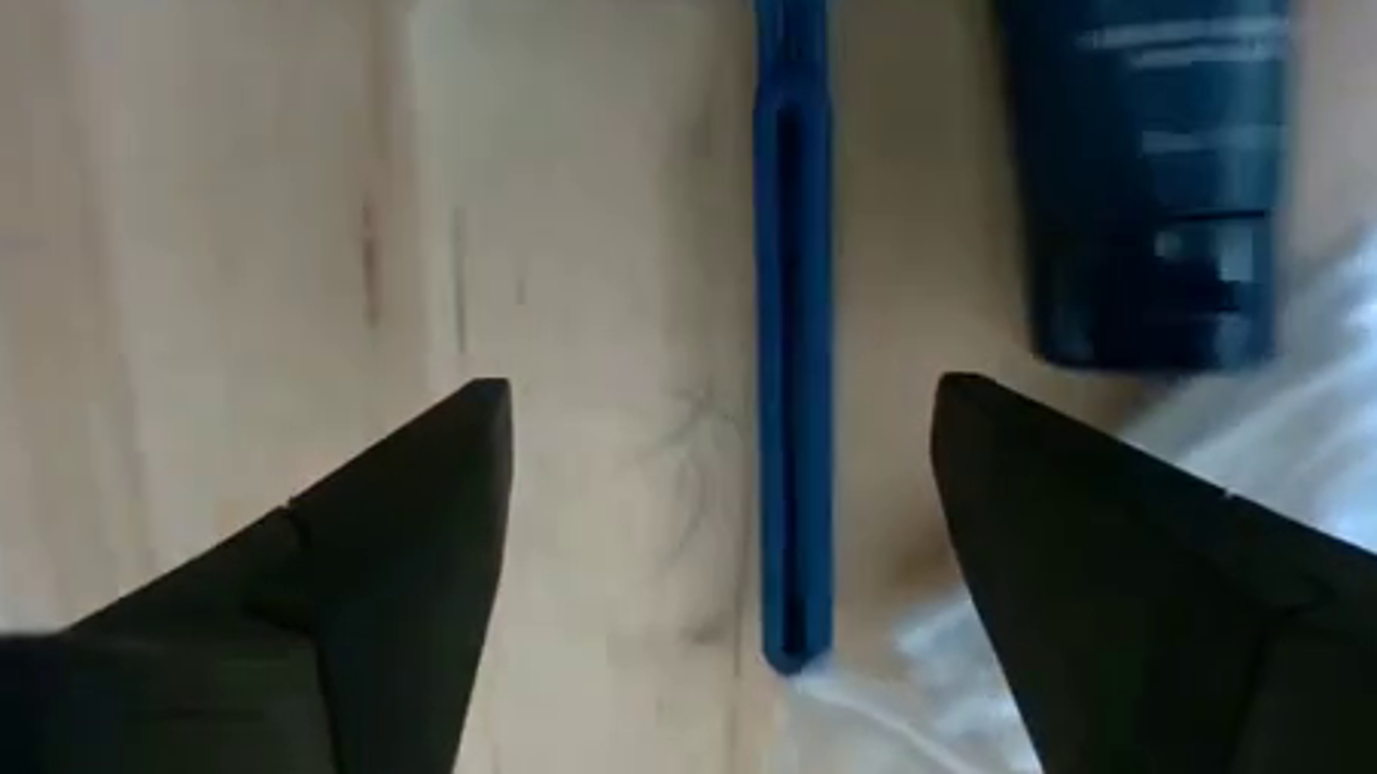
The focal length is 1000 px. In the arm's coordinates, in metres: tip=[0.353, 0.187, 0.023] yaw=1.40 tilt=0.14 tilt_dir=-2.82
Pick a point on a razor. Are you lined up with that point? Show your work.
Razor: at (790, 242)
Going straight down, the gripper lands at: (740, 352)
Error right in the picture ≈ 0.006 m
Error up in the picture ≈ 0.015 m
Picture right, in the arm's axes = (cos(yaw), sin(yaw)) = (cos(1.40), sin(1.40)) = (0.170, 0.985)
Picture up, in the arm's axes = (-sin(yaw), cos(yaw)) = (-0.985, 0.170)
Move = error right × picture right + error up × picture up = 0.006 × (0.170, 0.985) + 0.015 × (-0.985, 0.170) = (-0.014, 0.008) m
New position = tip + move = (0.353, 0.187) + (-0.014, 0.008) = (0.339, 0.195) m
Distance to move = √((-0.014)² + 0.008²) = 0.016 m
Lined up (within 0.02 m)? 0.016 < 0.02, so yes
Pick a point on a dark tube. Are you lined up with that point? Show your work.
Dark tube: at (1156, 83)
Going straight down, the gripper lands at: (740, 352)
Error right in the picture ≈ 0.047 m
Error up in the picture ≈ 0.037 m
Picture right, in the arm's axes = (cos(yaw), sin(yaw)) = (cos(1.40), sin(1.40)) = (0.170, 0.985)
Picture up, in the arm's axes = (-sin(yaw), cos(yaw)) = (-0.985, 0.170)
Move = error right × picture right + error up × picture up = 0.047 × (0.170, 0.985) + 0.037 × (-0.985, 0.170) = (-0.028, 0.053) m
New position = tip + move = (0.353, 0.187) + (-0.028, 0.053) = (0.325, 0.240) m
Distance to move = √((-0.028)² + 0.053²) = 0.060 m
Lined up (within 0.02 m)? 0.060 ≥ 0.02, so no
